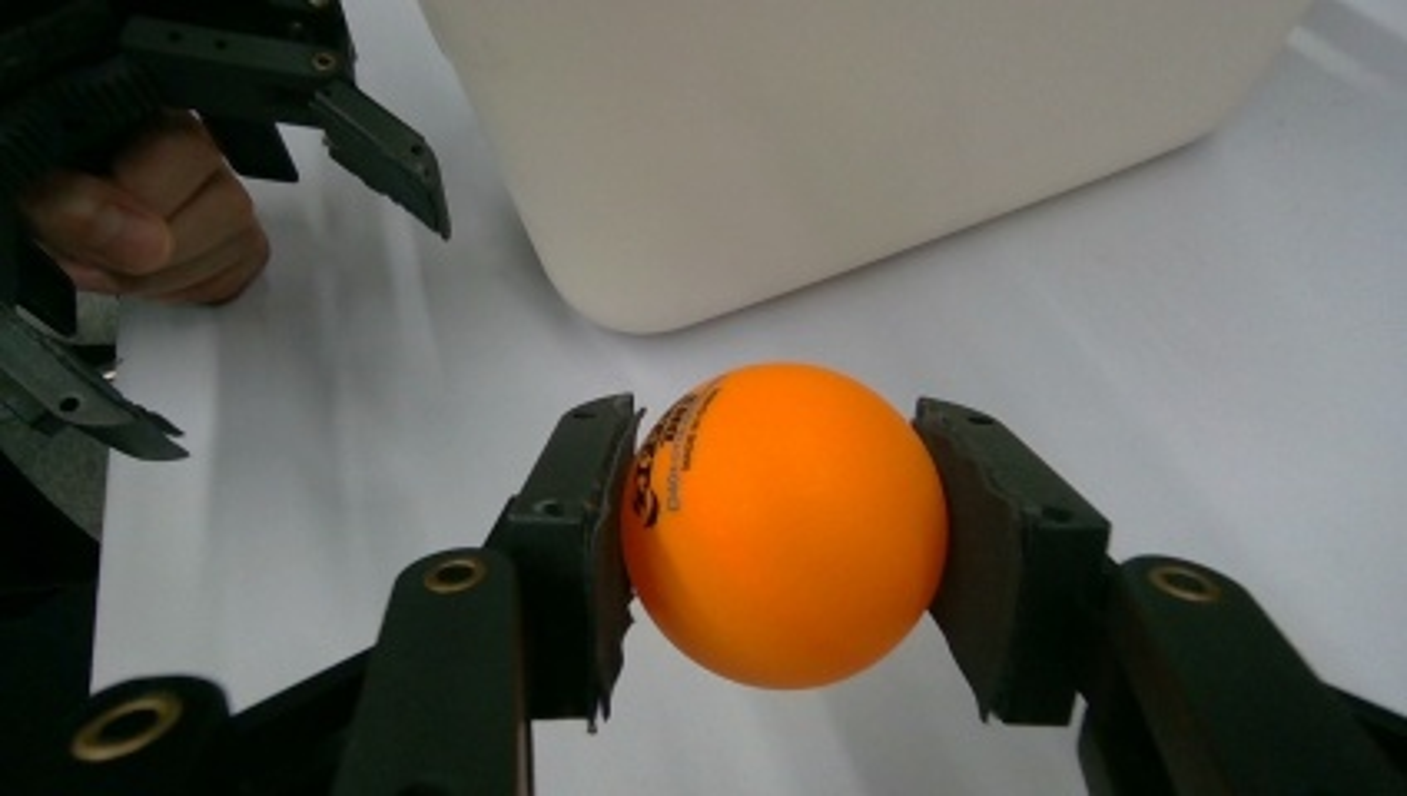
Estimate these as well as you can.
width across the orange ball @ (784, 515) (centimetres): 3.2
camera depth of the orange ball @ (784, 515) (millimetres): 64
